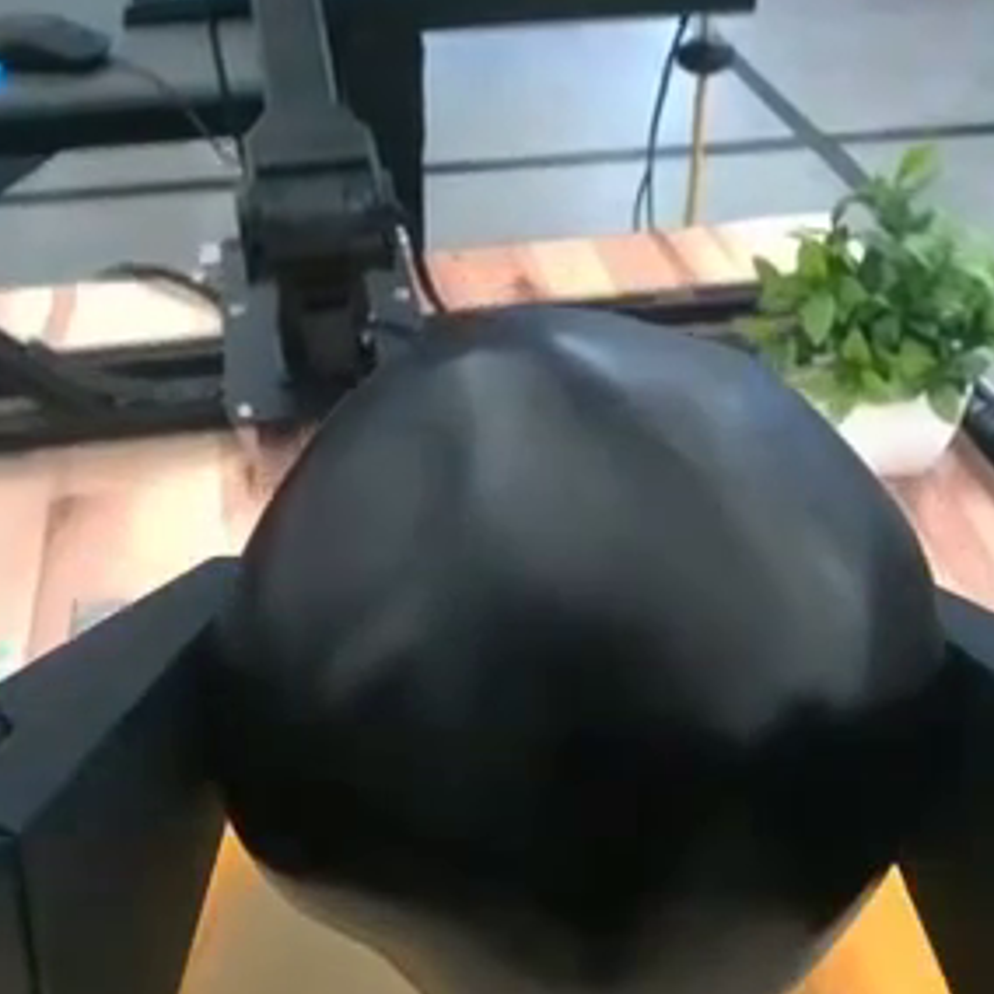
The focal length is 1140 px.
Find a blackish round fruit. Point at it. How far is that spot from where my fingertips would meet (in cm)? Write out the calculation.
Where the fingertips would meet: pixel (570, 603), depth ≈ 10.9 cm
Blackish round fruit: pixel (575, 631), depth ≈ 7.4 cm
Ahead = object depth − fingertip depth = 7.4 − 10.9 = -3.5 cm
Right of the fingertips ≈ -0.3 cm
Down from the fingertips ≈ -0.4 cm
Straight-line distance = √(ahead² + right² + down²) = √((-3.5)² + (-0.3)² + (-0.4)²) = 3.5 cm
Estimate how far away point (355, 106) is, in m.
0.972
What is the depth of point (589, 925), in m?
0.075
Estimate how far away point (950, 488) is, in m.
0.625
